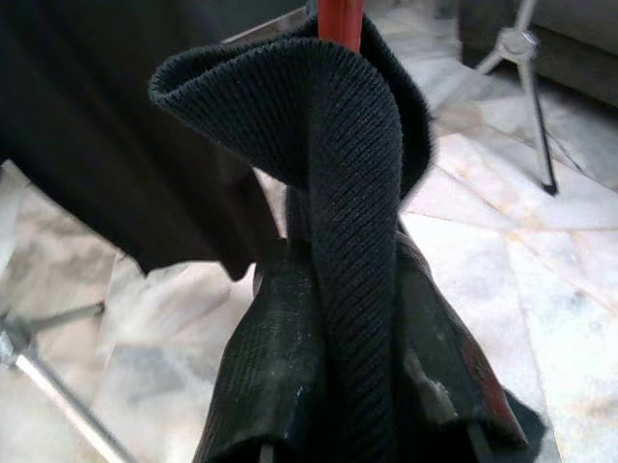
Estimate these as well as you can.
**Question:** what is distance between point (472, 211) and point (503, 227)
(in centimetres)
**Answer:** 8.0 cm

**Question:** Compute the depth of point (172, 301) in camera coordinates. (in centimetres)
**Answer:** 90.7 cm

**Question:** How far away from the viewer does point (149, 285) sit (centimetres)?
**Answer:** 94.1 cm

**Question:** If I'm looking through this camera, how far away is point (472, 211) (centimetres)?
**Answer:** 96.9 cm

**Question:** Measured from the camera, is point (8, 242) farther than point (346, 283)? True or false?
**Answer:** true

**Question:** need distance point (172, 301) to point (346, 283)
(in centimetres)
**Answer:** 92.4 cm

